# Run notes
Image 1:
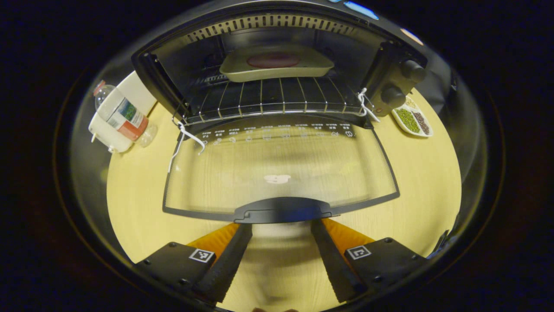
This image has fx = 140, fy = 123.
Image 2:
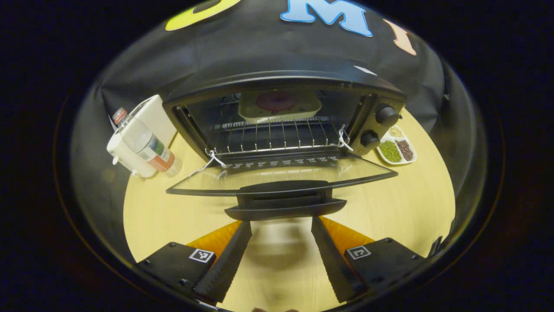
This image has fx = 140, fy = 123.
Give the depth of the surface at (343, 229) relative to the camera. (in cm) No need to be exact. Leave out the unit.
10

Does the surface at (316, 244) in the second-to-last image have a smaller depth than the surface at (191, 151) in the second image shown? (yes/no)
Yes

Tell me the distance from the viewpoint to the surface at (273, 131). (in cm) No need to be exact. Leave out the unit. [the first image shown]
19

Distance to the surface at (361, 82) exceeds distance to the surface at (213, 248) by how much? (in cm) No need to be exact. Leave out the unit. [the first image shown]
6

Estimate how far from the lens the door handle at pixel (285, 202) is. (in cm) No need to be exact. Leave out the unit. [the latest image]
11

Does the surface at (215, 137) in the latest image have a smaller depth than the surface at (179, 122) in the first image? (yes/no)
No

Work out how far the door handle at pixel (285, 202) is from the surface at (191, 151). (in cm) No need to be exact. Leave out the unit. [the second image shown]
31

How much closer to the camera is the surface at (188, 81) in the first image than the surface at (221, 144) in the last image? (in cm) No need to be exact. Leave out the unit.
12

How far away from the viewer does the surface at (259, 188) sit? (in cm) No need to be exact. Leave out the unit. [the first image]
16

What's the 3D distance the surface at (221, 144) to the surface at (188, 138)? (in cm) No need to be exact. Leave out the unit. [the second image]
8

